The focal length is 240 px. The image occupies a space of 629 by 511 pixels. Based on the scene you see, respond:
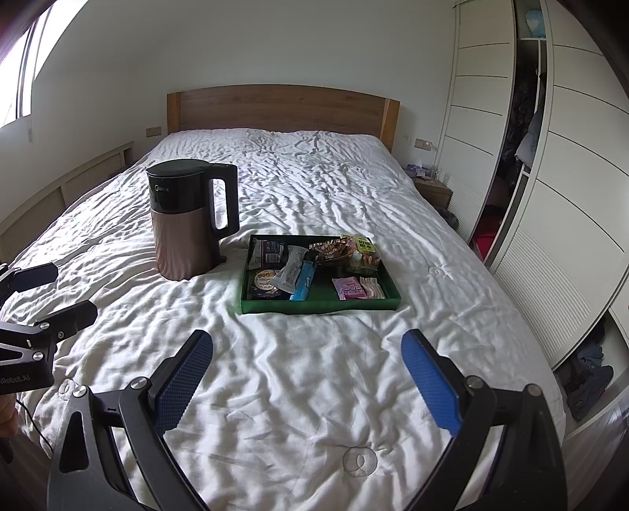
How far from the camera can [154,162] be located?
1117 millimetres

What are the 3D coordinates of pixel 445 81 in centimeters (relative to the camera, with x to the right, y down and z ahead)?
(117.9, -154.8, 135.8)

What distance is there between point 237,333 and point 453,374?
35.1 cm

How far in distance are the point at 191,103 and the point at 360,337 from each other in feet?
6.60

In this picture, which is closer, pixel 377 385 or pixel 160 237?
pixel 377 385

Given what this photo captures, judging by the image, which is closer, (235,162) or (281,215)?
(281,215)

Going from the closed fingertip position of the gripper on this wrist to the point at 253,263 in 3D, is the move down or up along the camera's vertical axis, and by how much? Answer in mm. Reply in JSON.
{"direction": "up", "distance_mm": 36}

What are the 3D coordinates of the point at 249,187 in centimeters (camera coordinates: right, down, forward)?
(-21.5, -28.5, 86.0)

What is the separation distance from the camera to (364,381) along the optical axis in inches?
12.75

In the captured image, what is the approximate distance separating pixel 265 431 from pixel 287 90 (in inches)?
75.06

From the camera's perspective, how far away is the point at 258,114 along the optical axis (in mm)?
1549

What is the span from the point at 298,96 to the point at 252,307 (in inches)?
66.41

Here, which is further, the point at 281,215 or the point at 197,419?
the point at 281,215

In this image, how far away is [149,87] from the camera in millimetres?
1321

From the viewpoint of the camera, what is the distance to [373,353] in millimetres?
365

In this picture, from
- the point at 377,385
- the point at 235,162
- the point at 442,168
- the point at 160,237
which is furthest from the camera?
the point at 442,168

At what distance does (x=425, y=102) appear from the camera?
1511 millimetres

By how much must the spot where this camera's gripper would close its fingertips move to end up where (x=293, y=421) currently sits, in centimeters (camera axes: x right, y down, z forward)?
(-1.7, 16.6, 13.3)

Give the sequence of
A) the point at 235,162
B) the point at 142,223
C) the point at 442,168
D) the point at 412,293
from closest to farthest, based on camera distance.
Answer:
the point at 412,293 < the point at 142,223 < the point at 235,162 < the point at 442,168

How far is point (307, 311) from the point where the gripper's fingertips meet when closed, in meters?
0.30

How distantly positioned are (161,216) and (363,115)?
170.9 cm

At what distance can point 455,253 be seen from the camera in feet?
2.01

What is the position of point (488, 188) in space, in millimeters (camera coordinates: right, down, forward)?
(1197, -493, 1214)

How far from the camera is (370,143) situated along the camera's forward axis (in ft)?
4.76

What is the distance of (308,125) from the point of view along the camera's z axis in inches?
63.21

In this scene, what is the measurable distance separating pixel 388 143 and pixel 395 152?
0.18 meters

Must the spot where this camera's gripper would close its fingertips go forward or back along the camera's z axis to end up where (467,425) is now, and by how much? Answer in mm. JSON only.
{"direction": "back", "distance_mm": 82}
